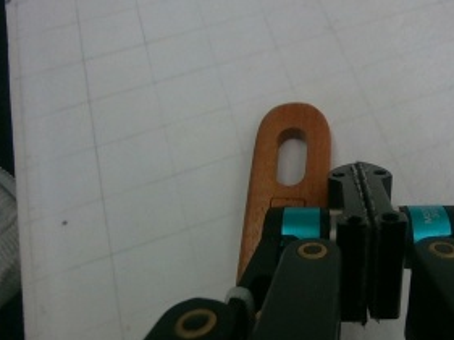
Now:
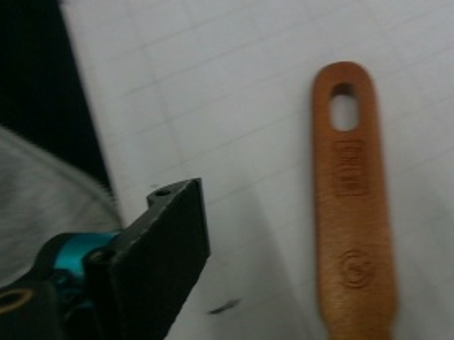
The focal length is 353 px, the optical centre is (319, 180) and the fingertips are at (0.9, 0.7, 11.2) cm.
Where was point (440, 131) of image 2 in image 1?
[399, 193]
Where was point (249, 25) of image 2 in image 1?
[206, 47]
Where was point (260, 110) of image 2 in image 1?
[200, 147]
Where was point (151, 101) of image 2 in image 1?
[80, 122]
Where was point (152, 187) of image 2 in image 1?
[63, 223]
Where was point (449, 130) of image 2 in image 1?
[411, 192]
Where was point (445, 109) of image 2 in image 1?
[409, 166]
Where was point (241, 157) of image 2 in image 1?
[167, 200]
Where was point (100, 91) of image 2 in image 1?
[26, 105]
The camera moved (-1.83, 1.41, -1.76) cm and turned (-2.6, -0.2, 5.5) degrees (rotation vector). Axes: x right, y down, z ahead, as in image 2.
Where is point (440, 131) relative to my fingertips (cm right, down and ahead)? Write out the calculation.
In image 1: (399, 193)
Lens distortion: small
Corrected for the turn = (399, 193) rotated by (2.6, 0.2, -5.5) degrees = (400, 169)
Shift in x = 400 − 440 = -40 px
Pixels from centre = 400 − 319 = 81 px
Depth = (focal length × move right − pixels from centre × move ahead) ÷ shift = (353 × (-1.83) − 81 × (-1.76)) ÷ (-40) = (-645.99 − (-142.56)) ÷ (-40) = -503.43 ÷ (-40) = 12.6 cm
Right of the camera = (x − centre x) × depth ÷ focal length = (440 − 319) × 12.6 ÷ 353 = 4.3 cm
Down from the camera = (y − centre y) × depth ÷ focal length = (131 − 180) × 12.6 ÷ 353 = -1.7 cm
Offset = (right, down, depth) − fingertips = (4.3, -1.7, 12.6) − (0.9, 0.7, 11.2) = (3.4, -2.4, 1.4) cm
Would closing now pinch that exact spot? no
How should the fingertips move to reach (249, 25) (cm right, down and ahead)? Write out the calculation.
In image 1: (206, 47)
Lens distortion: small
Corrected for the turn = (206, 47) rotated by (2.6, 0.2, -5.5) degrees = (192, 40)
Shift in x = 192 − 249 = -57 px
Pixels from centre = 192 − 319 = -127 px
Depth = (focal length × move right − pixels from centre × move ahead) ÷ shift = (353 × (-1.83) − (-127) × (-1.76)) ÷ (-57) = (-645.99 − 223.52) ÷ (-57) = -869.51 ÷ (-57) = 15.3 cm
Right of the camera = (x − centre x) × depth ÷ focal length = (249 − 319) × 15.3 ÷ 353 = -3.0 cm
Down from the camera = (y − centre y) × depth ÷ focal length = (25 − 180) × 15.3 ÷ 353 = -6.7 cm
Offset = (right, down, depth) − fingertips = (-3.0, -6.7, 15.3) − (0.9, 0.7, 11.2) = (-3.9, -7.4, 4.1) cm
Would closing now pinch that exact spot? no
